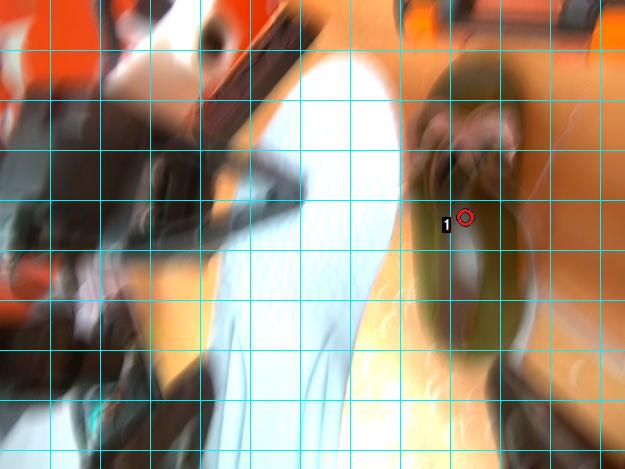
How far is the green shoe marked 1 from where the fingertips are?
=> 6.7 inches
